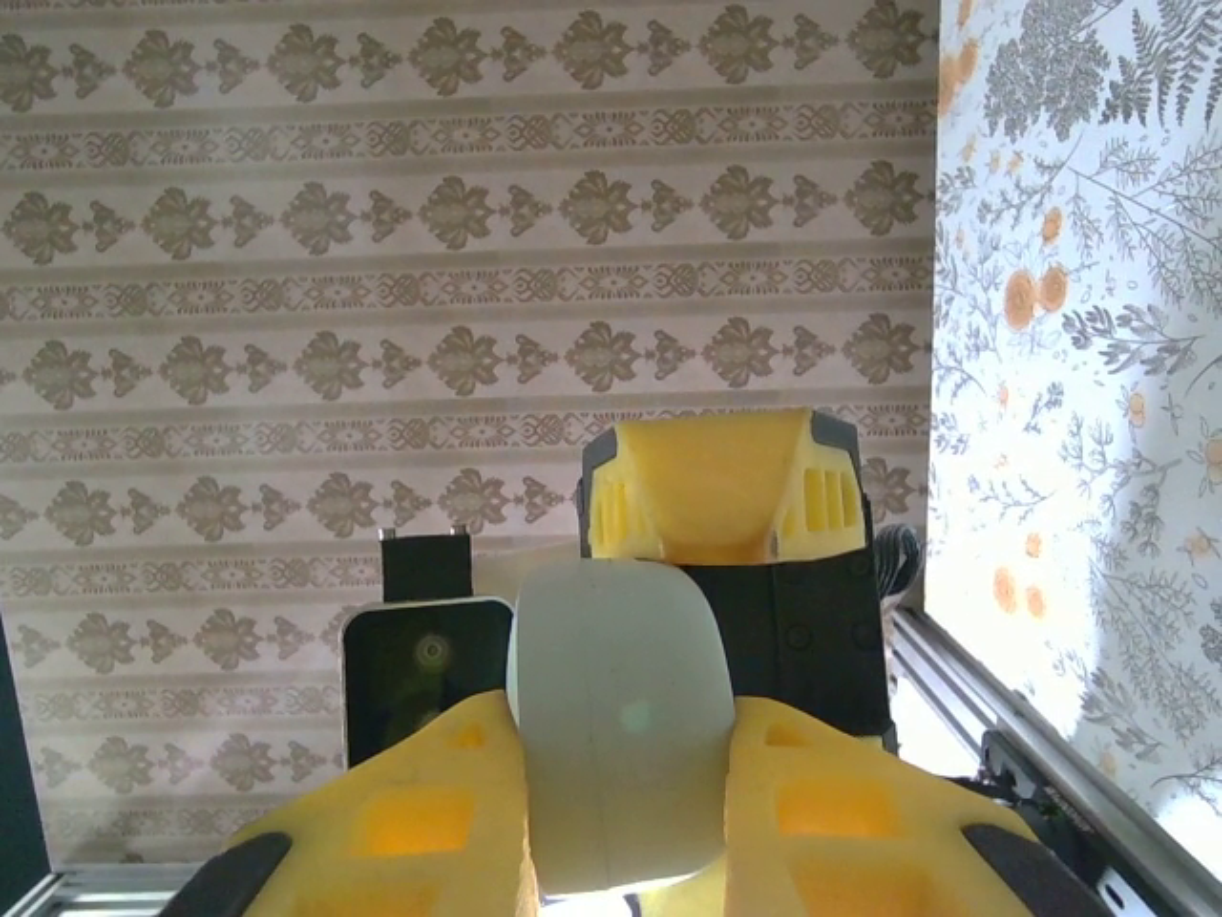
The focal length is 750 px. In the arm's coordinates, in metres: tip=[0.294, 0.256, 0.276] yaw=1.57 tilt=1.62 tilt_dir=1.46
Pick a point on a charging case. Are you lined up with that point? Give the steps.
Charging case: pixel (621, 717)
Going straight down, the gripper lands: right of the image
Gap right in the image ≈ -0.004 m
Gap up in the image ≈ -0.006 m
Image right, in the arm's axes = (cos(yaw), sin(yaw)) = (cos(1.57), sin(1.57)) = (0.001, 1.000)
Image up, in the arm's axes = (-sin(yaw), cos(yaw)) = (-1.000, 0.001)
Move = gap right × image right + gap up × image up = -0.004 × (0.001, 1.000) + (-0.006) × (-1.000, 0.001) = (0.006, -0.004) m
New position = tip + move = (0.294, 0.256) + (0.006, -0.004) = (0.300, 0.252) m
Length of the move = √(0.006² + (-0.004)²) = 0.007 m
Lined up (within 0.02 m)? 0.007 < 0.02, so yes
